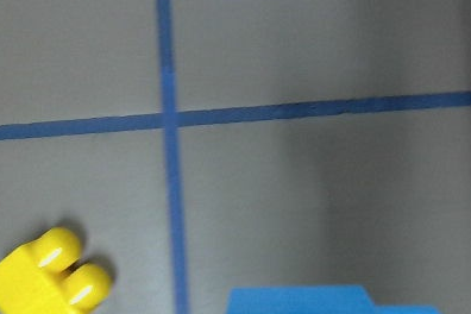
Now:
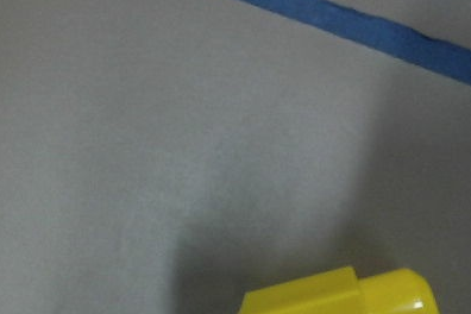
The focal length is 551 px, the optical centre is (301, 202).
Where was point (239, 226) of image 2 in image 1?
out of view
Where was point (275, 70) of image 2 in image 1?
out of view
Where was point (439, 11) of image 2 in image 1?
[22, 112]
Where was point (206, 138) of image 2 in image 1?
out of view
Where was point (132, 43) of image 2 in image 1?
out of view
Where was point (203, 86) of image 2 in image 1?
out of view
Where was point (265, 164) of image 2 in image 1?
out of view
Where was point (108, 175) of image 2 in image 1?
out of view
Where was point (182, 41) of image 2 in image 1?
out of view
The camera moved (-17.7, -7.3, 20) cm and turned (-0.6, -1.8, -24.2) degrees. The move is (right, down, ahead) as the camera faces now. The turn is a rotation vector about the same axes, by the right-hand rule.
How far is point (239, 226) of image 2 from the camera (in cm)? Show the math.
In image 1: out of view, so can't triangulate
Estimated depth ≈ 18.2 cm
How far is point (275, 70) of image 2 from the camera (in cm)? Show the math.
In image 1: out of view, so can't triangulate
Estimated depth ≈ 17.7 cm
